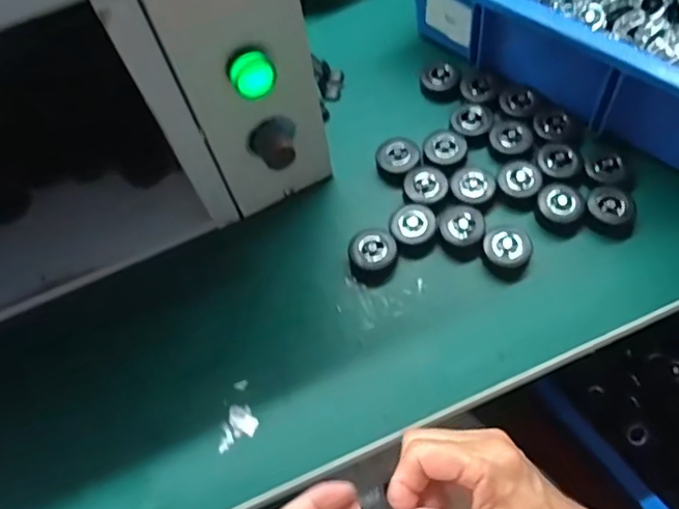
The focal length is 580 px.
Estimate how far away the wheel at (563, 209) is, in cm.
47.1
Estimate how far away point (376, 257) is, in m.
0.452
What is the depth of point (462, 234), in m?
0.458
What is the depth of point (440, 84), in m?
0.527
